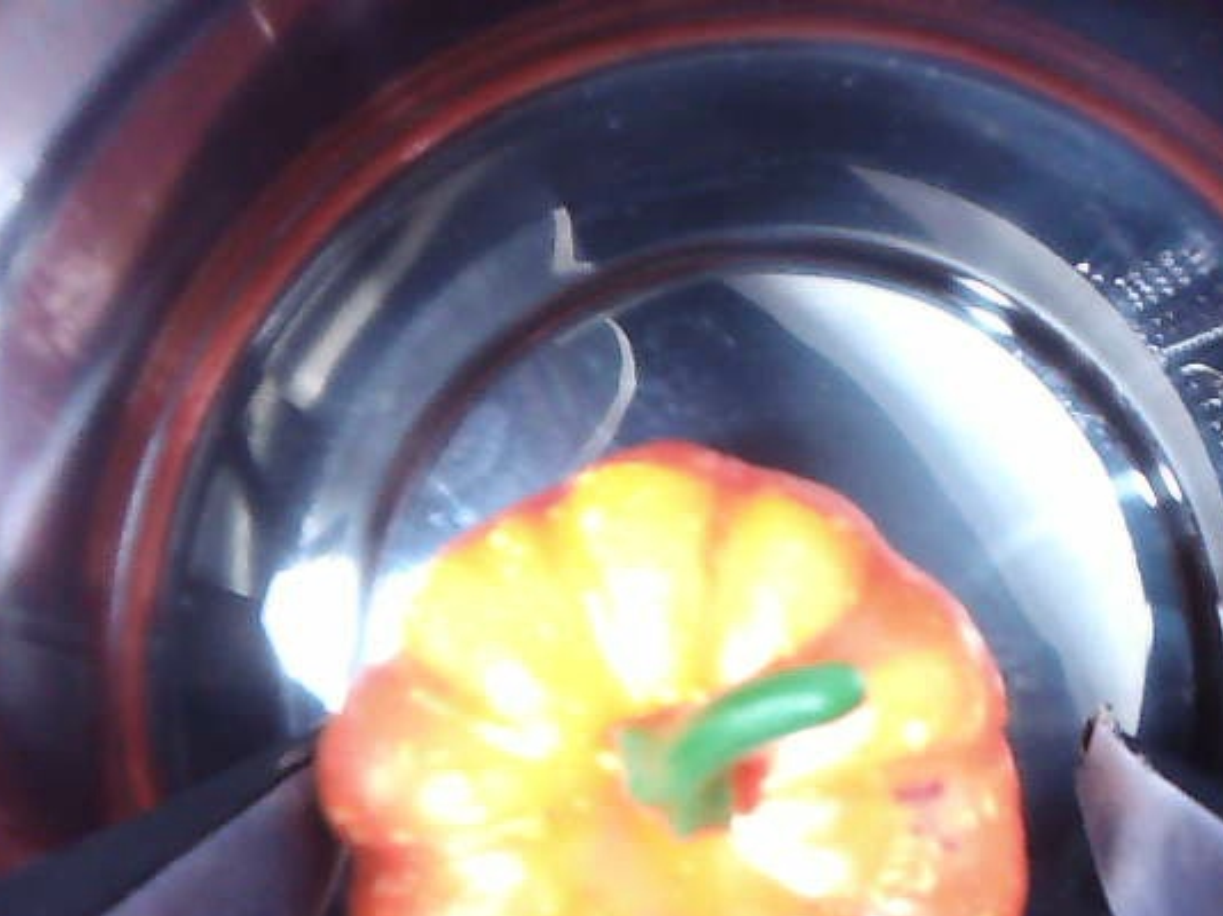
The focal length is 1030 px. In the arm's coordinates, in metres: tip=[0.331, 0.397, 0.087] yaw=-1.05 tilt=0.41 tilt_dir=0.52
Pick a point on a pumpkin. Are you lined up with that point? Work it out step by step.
Pumpkin: pixel (672, 782)
Where the gripper would land: (723, 746)
Error right in the picture ≈ -0.005 m
Error up in the picture ≈ 0.004 m
Picture right, in the arm's axes = (cos(yaw), sin(yaw)) = (cos(-1.05), sin(-1.05)) = (0.498, -0.867)
Picture up, in the arm's axes = (-sin(yaw), cos(yaw)) = (0.867, 0.498)
Move = error right × picture right + error up × picture up = -0.005 × (0.498, -0.867) + 0.004 × (0.867, 0.498) = (0.001, 0.006) m
Target = tip + move = (0.331, 0.397) + (0.001, 0.006) = (0.332, 0.403) m
Distance to move = √(0.001² + 0.006²) = 0.006 m
Lined up (within 0.02 m)? 0.006 < 0.02, so yes
